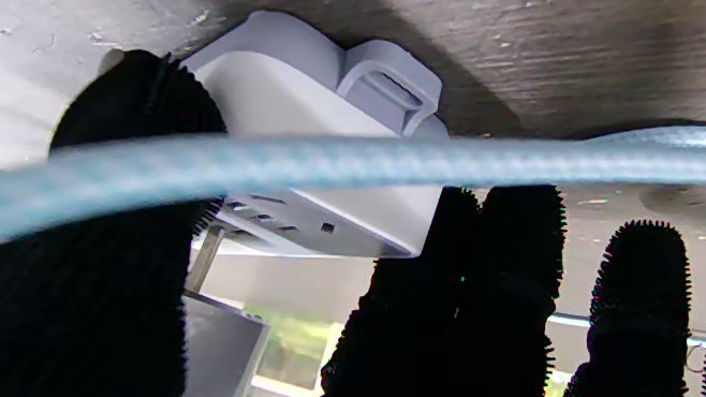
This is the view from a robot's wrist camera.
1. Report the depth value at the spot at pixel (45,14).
129 millimetres.
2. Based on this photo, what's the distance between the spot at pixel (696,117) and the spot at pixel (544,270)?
38 millimetres.
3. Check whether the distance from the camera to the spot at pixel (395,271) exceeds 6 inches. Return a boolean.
False
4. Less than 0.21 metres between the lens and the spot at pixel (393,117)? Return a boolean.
True
